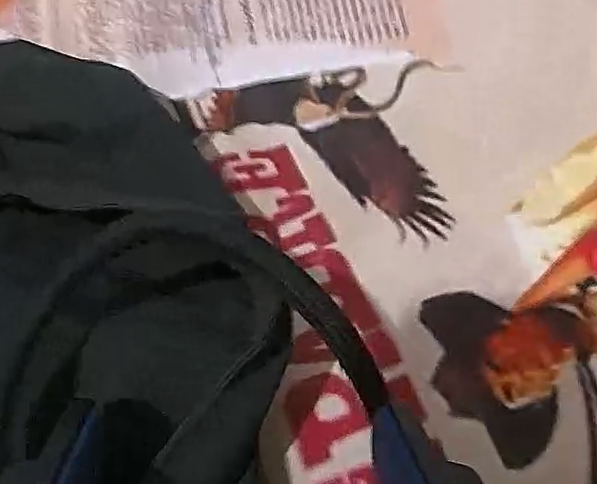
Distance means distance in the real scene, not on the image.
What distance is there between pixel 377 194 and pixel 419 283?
0.040 metres

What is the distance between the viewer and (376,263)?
7.38 inches

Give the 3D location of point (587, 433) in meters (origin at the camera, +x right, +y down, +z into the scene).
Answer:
(0.089, 0.056, 0.149)

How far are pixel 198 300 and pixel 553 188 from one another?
0.135 metres

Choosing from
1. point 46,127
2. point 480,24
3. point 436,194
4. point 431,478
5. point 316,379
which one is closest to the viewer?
point 431,478

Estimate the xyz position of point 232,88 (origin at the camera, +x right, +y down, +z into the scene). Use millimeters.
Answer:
(-27, -66, 236)

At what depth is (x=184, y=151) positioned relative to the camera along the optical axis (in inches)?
7.10

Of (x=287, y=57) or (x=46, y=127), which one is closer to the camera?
(x=46, y=127)

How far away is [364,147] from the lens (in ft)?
0.710

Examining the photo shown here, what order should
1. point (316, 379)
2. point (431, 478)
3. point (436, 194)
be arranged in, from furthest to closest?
1. point (436, 194)
2. point (316, 379)
3. point (431, 478)

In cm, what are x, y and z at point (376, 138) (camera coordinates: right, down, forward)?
(3.1, -4.0, 21.7)

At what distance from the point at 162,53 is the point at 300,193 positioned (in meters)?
0.096

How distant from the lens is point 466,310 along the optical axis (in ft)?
0.578

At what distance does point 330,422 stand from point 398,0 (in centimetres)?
17.9

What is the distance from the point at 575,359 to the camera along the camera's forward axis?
0.535ft

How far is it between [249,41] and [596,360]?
0.612ft

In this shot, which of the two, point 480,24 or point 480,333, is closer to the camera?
point 480,333

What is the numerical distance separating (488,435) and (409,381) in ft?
0.095

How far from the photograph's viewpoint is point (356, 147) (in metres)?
0.217

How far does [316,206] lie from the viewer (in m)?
0.202

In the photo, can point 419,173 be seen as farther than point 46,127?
Yes

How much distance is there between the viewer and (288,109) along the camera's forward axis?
22.8 centimetres

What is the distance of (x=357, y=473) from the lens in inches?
5.64
